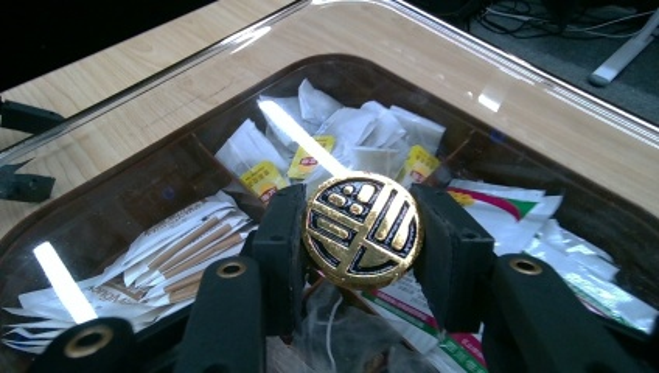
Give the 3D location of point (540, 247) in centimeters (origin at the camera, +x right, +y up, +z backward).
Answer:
(10.2, -3.0, -16.3)

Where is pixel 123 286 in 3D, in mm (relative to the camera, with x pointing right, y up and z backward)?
(-104, -51, -170)

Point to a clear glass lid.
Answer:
[498,86]

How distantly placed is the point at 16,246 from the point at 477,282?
209mm

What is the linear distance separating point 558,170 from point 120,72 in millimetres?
396

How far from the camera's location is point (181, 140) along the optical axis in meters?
0.21

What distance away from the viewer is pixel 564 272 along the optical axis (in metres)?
0.16

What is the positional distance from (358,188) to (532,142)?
0.25 m

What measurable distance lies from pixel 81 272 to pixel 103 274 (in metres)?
0.02

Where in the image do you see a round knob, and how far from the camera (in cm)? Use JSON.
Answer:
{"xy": [361, 230], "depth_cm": 8.4}

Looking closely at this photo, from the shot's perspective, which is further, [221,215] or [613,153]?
[613,153]

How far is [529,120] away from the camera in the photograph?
0.955 feet

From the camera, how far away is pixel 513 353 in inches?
2.42

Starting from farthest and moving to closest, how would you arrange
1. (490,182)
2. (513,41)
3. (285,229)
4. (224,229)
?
(513,41), (490,182), (224,229), (285,229)

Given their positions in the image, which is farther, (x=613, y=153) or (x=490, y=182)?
(x=613, y=153)

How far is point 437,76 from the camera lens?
0.33 m

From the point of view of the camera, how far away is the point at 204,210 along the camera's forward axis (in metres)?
0.20

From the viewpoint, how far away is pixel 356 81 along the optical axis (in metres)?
0.25

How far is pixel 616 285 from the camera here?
0.15m
